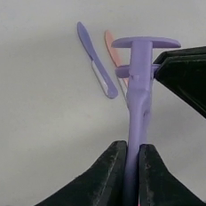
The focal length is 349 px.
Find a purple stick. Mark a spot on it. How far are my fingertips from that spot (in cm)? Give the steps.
Where the fingertips would meet: at (133, 149), depth ≈ 14.9 cm
Purple stick: at (95, 62), depth ≈ 43.7 cm
Forward = object depth - fingertip depth = 43.7 - 14.9 = 28.8 cm
Right of the fingertips ≈ -5.9 cm
Down from the fingertips ≈ -7.7 cm
Straight-line distance = √(forward² + right² + down²) = √(28.8² + (-5.9)² + (-7.7)²) = 30.4 cm
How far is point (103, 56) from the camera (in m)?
0.450
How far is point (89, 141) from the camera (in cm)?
41.2
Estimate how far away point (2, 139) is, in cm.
35.2
